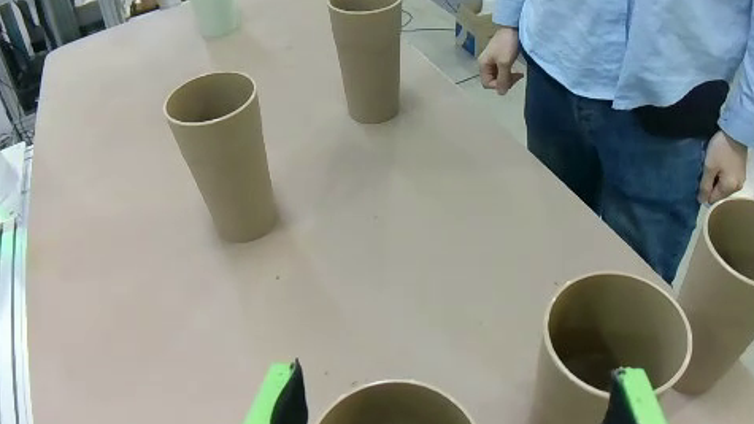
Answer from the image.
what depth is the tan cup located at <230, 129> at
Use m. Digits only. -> 0.474
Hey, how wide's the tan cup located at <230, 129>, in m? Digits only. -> 0.074
